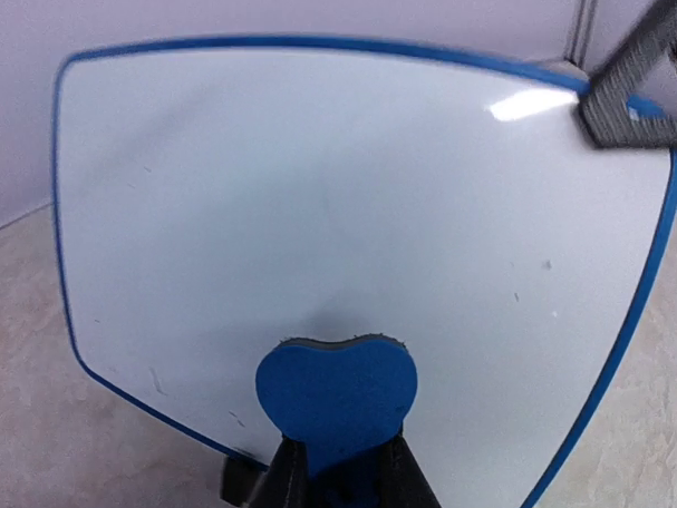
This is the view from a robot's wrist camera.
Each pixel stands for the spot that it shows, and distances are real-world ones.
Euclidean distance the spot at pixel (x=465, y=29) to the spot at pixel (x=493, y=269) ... 511mm
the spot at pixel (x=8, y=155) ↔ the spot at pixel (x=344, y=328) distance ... 487mm
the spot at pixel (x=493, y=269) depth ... 126mm
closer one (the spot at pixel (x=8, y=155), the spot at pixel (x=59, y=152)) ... the spot at pixel (x=59, y=152)
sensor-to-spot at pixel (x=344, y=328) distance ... 152mm
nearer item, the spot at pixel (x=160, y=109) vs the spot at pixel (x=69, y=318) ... the spot at pixel (x=160, y=109)
